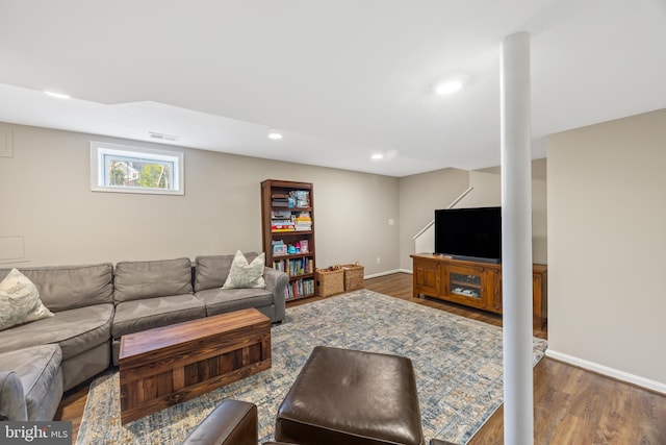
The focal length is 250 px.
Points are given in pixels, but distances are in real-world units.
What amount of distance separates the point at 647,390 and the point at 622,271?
34.5 inches

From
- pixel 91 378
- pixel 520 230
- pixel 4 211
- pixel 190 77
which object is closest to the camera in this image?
pixel 520 230

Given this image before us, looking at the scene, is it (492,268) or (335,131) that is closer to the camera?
(335,131)

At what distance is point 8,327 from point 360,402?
274cm

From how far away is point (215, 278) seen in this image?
320cm

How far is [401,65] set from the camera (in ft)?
4.53

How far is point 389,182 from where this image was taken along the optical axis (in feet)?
19.5

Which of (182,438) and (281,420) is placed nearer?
(281,420)

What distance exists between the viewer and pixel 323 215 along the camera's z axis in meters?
4.84

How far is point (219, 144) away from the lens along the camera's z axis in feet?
10.8

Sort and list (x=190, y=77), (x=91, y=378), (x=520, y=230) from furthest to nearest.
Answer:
1. (x=91, y=378)
2. (x=190, y=77)
3. (x=520, y=230)

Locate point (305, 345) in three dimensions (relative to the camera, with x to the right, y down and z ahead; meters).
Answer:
(-0.28, 1.25, 2.58)

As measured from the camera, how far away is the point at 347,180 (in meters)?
5.18

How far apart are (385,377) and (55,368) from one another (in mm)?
2099

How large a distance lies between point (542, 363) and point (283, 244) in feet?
11.0

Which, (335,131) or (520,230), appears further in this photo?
(335,131)

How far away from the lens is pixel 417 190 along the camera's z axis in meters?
5.69

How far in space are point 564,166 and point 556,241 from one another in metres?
0.68

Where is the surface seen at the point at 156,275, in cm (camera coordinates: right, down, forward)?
(-201, 60, 288)

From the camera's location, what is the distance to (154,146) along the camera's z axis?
3.22m

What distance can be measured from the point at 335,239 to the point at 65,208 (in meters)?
3.76

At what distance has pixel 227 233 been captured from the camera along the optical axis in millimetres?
3756

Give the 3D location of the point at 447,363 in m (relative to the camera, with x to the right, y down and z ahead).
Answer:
(1.02, 1.25, 2.25)
